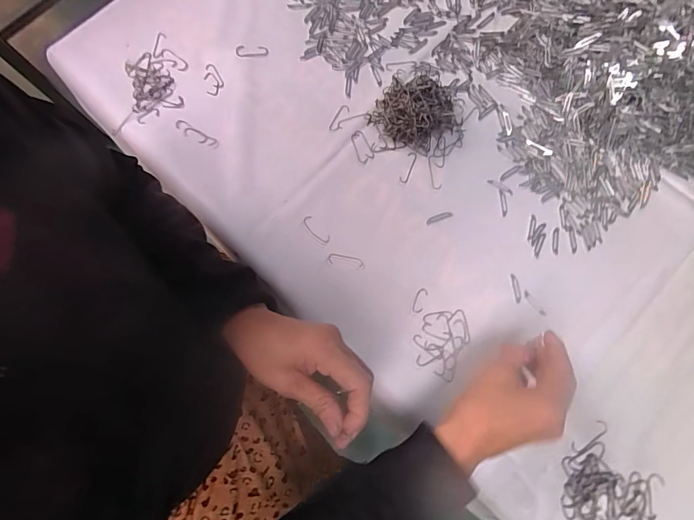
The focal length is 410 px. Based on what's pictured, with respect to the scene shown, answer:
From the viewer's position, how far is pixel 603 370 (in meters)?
0.45

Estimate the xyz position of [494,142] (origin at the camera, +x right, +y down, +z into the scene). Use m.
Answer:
(0.186, -0.148, 0.517)

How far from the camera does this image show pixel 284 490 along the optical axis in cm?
49.7

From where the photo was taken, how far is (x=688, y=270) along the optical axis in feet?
1.56

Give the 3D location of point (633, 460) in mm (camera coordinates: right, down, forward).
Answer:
(298, 209, 429)

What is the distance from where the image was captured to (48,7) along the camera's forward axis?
3.787ft

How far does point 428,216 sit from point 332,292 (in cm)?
14.7

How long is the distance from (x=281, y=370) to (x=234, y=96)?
0.39 metres

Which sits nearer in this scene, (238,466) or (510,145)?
(238,466)

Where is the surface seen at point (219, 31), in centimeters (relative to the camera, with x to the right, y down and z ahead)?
(-16.9, -30.4, 54.4)

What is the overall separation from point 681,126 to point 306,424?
610 mm

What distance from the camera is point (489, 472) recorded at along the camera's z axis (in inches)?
16.73

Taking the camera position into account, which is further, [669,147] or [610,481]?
[669,147]

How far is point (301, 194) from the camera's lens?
1.646 feet

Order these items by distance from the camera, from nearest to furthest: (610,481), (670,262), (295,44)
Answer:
1. (610,481)
2. (670,262)
3. (295,44)

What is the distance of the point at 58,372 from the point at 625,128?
0.62 metres

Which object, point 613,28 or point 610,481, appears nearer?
point 610,481

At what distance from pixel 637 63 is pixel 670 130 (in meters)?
0.09

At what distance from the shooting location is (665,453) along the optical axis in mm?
430

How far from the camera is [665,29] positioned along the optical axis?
501mm

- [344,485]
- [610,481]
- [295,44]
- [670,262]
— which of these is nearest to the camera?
[344,485]

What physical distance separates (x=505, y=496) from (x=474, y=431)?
16.7 cm

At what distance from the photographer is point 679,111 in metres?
0.50
